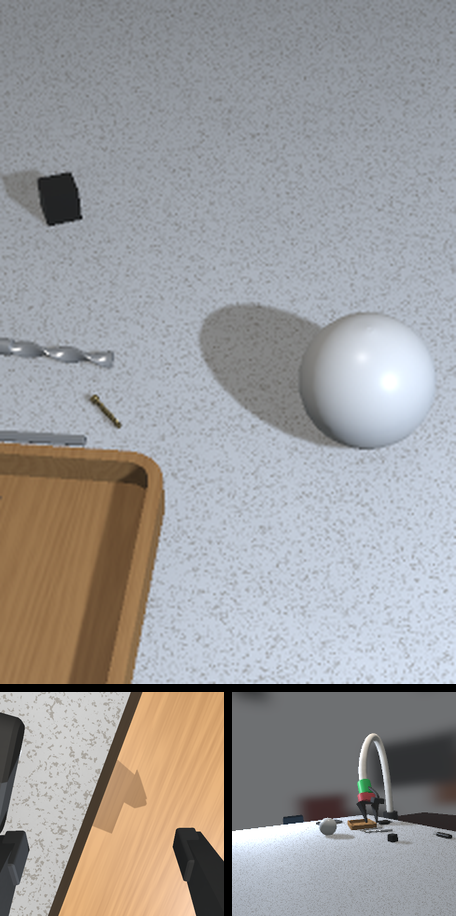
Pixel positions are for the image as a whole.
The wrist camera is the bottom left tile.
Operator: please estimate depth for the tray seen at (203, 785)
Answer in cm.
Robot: approximately 10.3 centimeters
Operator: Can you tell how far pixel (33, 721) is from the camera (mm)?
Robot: approximately 90 millimeters
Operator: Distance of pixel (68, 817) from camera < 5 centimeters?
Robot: no
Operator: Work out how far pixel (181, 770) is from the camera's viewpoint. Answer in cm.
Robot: approximately 10.0 centimeters
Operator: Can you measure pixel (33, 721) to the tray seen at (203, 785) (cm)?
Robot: approximately 6.6 centimeters
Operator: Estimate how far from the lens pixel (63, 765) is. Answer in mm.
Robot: approximately 94 millimeters
